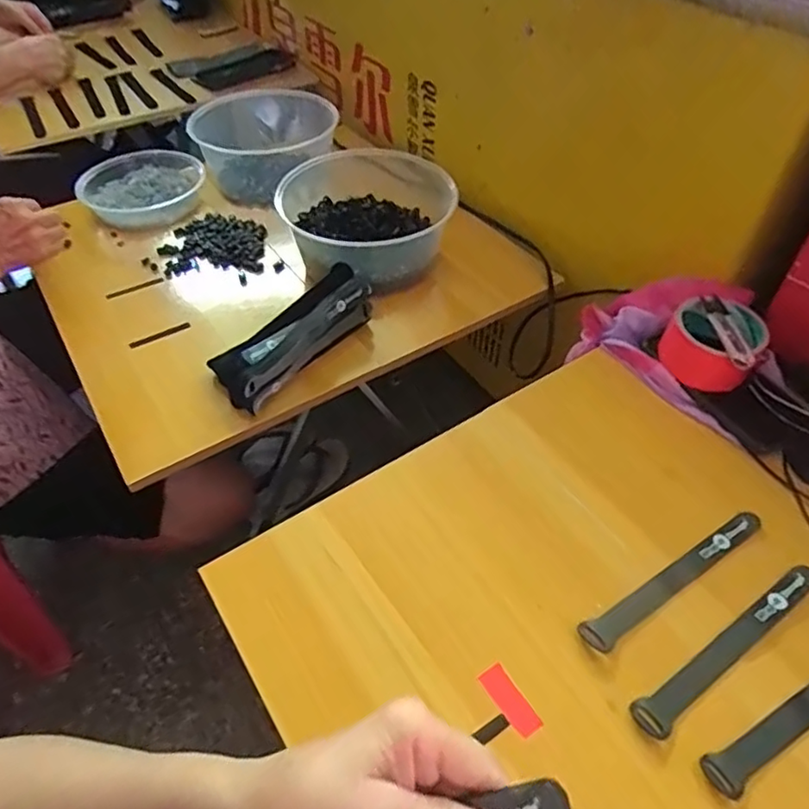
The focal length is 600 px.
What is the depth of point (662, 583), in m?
0.470
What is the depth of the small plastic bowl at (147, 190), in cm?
94.9
